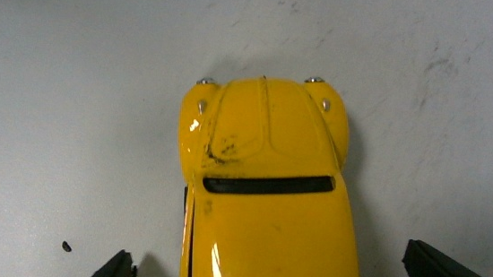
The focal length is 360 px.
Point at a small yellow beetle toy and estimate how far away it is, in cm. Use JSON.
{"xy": [270, 268], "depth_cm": 7.9}
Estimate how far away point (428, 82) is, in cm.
12.9
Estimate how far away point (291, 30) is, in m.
0.130
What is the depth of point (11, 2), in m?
0.128
